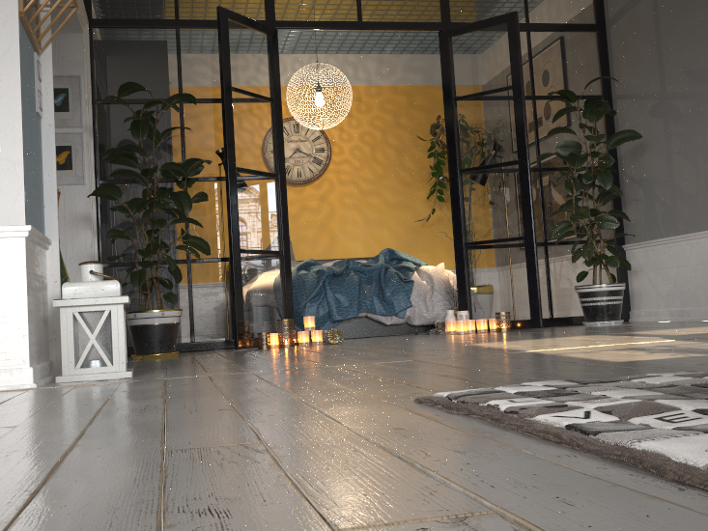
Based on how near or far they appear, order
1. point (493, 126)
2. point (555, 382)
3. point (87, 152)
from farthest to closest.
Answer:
point (493, 126)
point (87, 152)
point (555, 382)

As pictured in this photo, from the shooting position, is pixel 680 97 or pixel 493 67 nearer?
pixel 680 97

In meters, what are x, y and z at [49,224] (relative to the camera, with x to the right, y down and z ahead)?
(-1.32, -0.18, 3.70)

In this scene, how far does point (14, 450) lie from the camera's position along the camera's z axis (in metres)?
1.48

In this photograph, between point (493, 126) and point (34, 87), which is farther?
point (493, 126)

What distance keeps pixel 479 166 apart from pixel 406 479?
549 centimetres

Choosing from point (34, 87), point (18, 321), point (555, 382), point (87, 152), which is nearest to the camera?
point (555, 382)

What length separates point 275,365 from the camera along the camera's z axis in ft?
11.9

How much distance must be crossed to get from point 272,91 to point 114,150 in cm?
124

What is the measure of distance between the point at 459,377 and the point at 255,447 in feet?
3.74

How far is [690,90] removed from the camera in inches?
228

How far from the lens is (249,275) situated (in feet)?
18.9

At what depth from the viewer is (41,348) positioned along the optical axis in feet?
11.2

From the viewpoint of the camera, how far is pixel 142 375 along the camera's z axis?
3.51 meters

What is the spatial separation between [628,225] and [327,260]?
10.7 feet

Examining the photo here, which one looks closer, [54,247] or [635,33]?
[54,247]

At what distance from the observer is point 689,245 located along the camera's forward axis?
5.91 metres

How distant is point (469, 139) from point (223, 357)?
8.87ft

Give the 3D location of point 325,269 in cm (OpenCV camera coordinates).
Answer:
(-23, 3, 667)

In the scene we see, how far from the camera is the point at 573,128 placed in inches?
264

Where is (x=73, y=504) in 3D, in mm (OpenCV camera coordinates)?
(-324, 276, 992)

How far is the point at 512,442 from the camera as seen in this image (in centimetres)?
123

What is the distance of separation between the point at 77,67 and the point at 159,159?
32.5 inches
